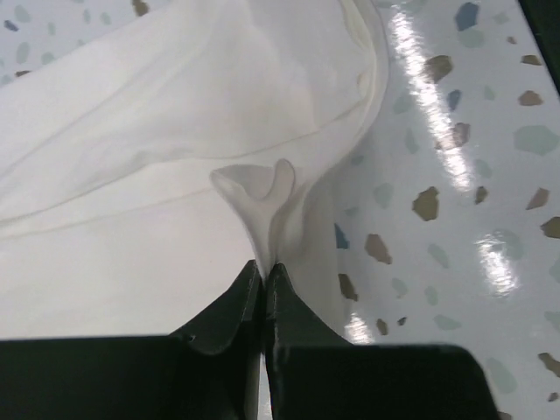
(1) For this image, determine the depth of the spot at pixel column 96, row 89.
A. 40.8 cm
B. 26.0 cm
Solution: B
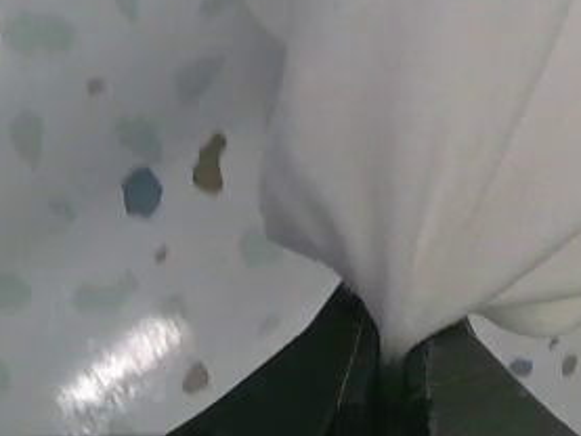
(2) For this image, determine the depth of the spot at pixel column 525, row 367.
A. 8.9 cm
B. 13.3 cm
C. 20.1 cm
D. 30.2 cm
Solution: D
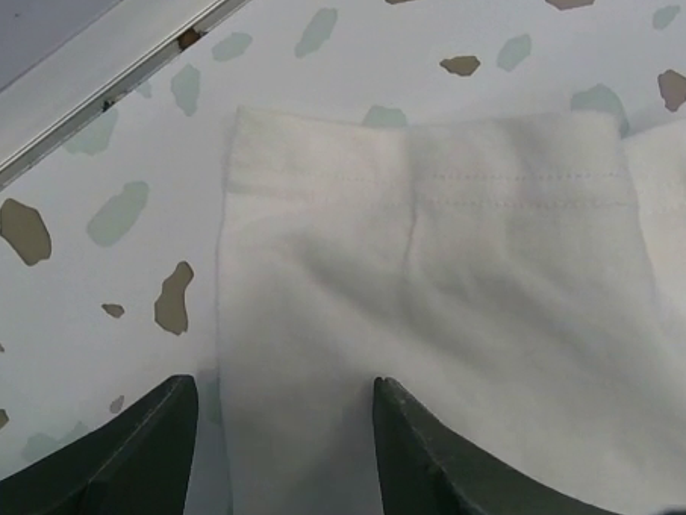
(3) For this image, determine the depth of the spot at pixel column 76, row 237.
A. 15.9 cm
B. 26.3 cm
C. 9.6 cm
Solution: A
